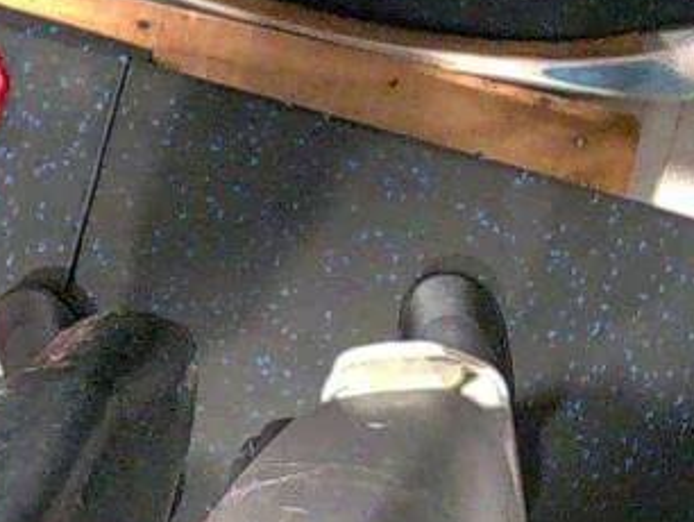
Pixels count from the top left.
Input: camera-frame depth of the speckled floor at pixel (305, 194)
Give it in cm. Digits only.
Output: 62.2
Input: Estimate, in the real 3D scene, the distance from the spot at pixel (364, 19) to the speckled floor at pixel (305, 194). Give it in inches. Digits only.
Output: 4.7
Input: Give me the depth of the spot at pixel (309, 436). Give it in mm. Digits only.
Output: 217
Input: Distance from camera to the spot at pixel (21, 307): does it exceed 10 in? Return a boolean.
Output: true
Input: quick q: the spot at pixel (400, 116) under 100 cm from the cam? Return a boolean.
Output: true
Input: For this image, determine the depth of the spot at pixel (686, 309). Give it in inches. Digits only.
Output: 23.8
